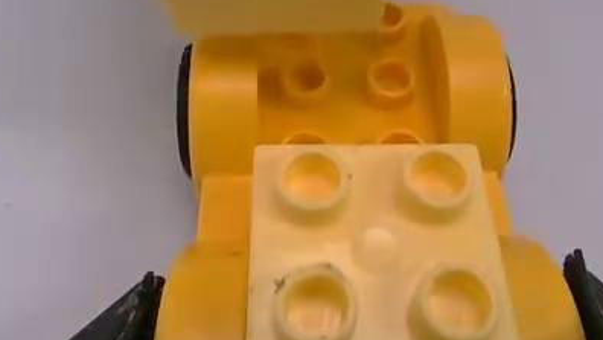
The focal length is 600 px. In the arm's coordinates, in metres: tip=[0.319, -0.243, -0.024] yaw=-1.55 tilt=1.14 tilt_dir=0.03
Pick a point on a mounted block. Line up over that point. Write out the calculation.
Mounted block: at (376, 250)
Where the gripper would land: (346, 310)
Error right in the picture ≈ 0.004 m
Error up in the picture ≈ -0.002 m
Picture right, in the arm's axes = (cos(yaw), sin(yaw)) = (cos(-1.55), sin(-1.55)) = (0.021, -1.000)
Picture up, in the arm's axes = (-sin(yaw), cos(yaw)) = (1.000, 0.021)
Move = error right × picture right + error up × picture up = 0.004 × (0.021, -1.000) + (-0.002) × (1.000, 0.021) = (-0.002, -0.004) m
Target = tip + move = (0.319, -0.243) + (-0.002, -0.004) = (0.317, -0.247) m
Length of the move = √((-0.002)² + (-0.004)²) = 0.004 m
Lined up already (within 0.02 m)? 0.004 < 0.02, so yes
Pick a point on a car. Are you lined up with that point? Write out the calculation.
Car: at (223, 112)
Where the gripper would land: (346, 310)
Error right in the picture ≈ -0.019 m
Error up in the picture ≈ 0.025 m
Picture right, in the arm's axes = (cos(yaw), sin(yaw)) = (cos(-1.55), sin(-1.55)) = (0.021, -1.000)
Picture up, in the arm's axes = (-sin(yaw), cos(yaw)) = (1.000, 0.021)
Move = error right × picture right + error up × picture up = -0.019 × (0.021, -1.000) + 0.025 × (1.000, 0.021) = (0.025, 0.020) m
Target = tip + move = (0.319, -0.243) + (0.025, 0.020) = (0.344, -0.223) m
Length of the move = √(0.025² + 0.020²) = 0.032 m
Lined up (within 0.02 m)? 0.032 ≥ 0.02, so no
